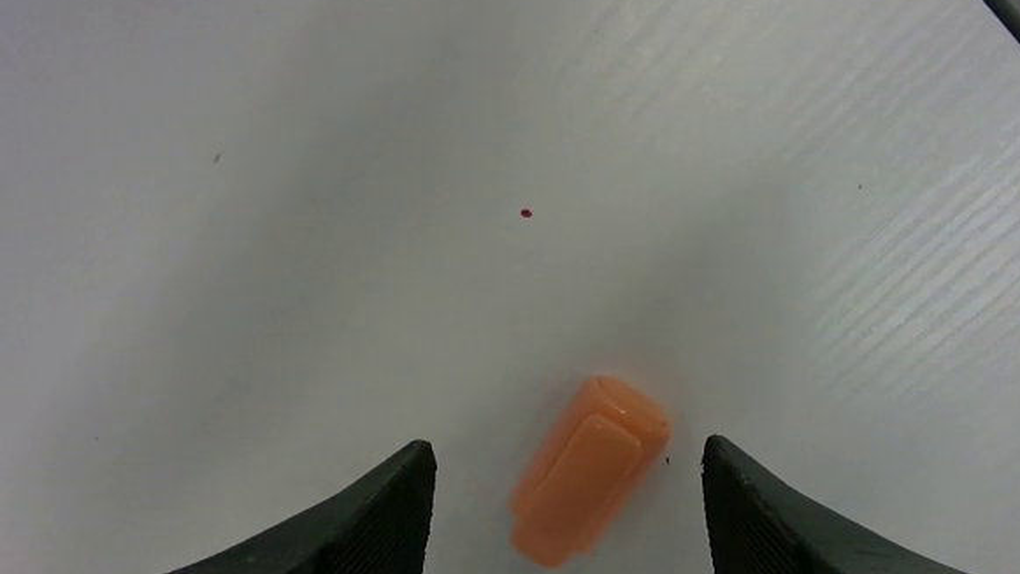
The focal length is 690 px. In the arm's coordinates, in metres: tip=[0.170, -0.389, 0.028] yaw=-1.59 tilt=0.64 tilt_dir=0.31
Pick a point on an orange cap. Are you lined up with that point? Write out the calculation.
Orange cap: pixel (610, 432)
Spot straight below the gripper: (568, 447)
Error right in the image ~ 0.009 m
Error up in the image ~ 0.004 m
Image right, in the arm's axes = (cos(yaw), sin(yaw)) = (cos(-1.59), sin(-1.59)) = (-0.019, -1.000)
Image up, in the arm's axes = (-sin(yaw), cos(yaw)) = (1.000, -0.019)
Move = error right * image right + error up * image up = 0.009 * (-0.019, -1.000) + 0.004 * (1.000, -0.019) = (0.004, -0.009) m
Target = tip + move = (0.170, -0.389) + (0.004, -0.009) = (0.174, -0.398) m
Length of the move = sqrt(0.004**2 + (-0.009)**2) = 0.010 m
Lined up (within 0.02 m)? 0.010 < 0.02, so yes
